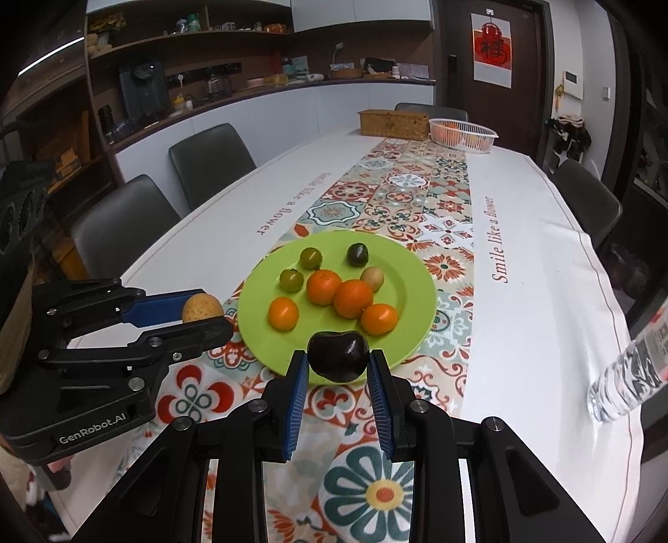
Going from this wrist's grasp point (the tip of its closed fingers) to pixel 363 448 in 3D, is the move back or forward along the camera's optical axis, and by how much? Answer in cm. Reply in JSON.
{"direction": "forward", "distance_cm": 5.0}

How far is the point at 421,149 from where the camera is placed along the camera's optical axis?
2.314ft

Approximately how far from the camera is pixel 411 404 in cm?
7.8

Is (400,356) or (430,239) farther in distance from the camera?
(430,239)

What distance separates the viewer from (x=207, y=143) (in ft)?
2.881

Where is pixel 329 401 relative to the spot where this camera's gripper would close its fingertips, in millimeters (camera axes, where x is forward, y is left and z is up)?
(82, 9, -63)

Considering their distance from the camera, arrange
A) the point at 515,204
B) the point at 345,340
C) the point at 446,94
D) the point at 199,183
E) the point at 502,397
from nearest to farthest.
1. the point at 345,340
2. the point at 502,397
3. the point at 515,204
4. the point at 199,183
5. the point at 446,94

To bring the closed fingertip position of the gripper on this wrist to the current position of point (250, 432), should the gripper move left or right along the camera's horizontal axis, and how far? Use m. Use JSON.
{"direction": "left", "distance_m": 0.027}

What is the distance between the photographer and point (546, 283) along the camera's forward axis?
0.921ft

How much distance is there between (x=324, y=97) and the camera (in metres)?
1.569

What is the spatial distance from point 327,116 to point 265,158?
754mm

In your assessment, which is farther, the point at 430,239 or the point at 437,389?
the point at 430,239

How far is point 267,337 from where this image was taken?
0.814 feet

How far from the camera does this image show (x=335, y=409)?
0.674ft

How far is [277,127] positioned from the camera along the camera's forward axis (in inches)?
52.19

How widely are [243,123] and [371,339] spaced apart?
1.346 meters

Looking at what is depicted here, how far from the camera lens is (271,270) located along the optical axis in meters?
0.316

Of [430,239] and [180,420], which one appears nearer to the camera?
[180,420]

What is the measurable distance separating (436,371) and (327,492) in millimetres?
145

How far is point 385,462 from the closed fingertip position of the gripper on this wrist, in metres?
0.115

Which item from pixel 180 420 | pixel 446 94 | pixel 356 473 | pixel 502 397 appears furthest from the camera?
pixel 446 94

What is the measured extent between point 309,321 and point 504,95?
2.366 metres

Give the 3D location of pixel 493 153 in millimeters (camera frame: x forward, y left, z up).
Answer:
(716, -562, 486)

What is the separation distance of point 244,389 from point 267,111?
1530 mm

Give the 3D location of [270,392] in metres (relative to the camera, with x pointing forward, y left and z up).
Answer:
(0.088, 0.025, -0.039)

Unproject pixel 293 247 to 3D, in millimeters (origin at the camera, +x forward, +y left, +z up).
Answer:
(340, 60, 53)
